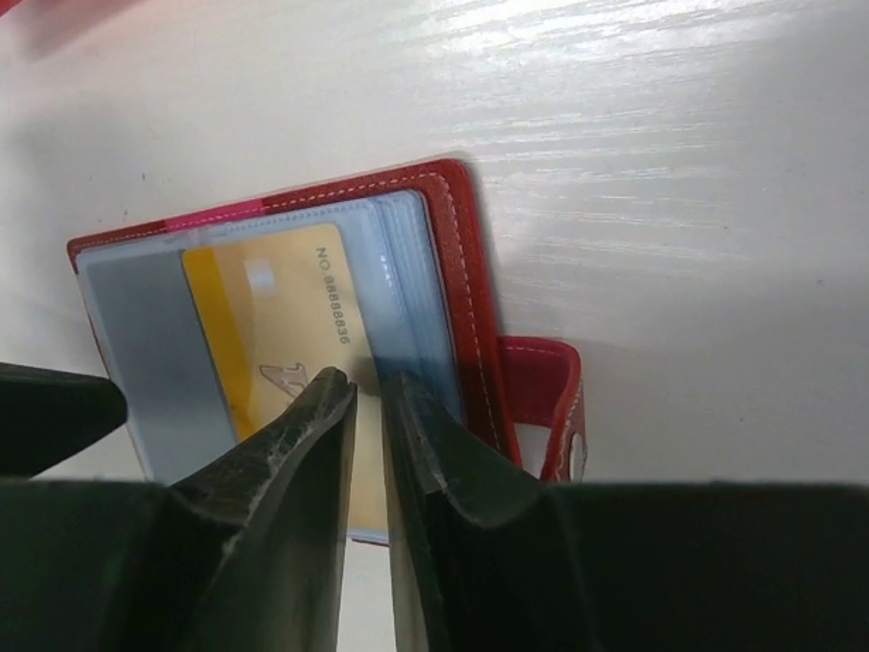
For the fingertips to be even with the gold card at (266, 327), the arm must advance 2.2 centimeters.
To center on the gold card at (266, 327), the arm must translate left.
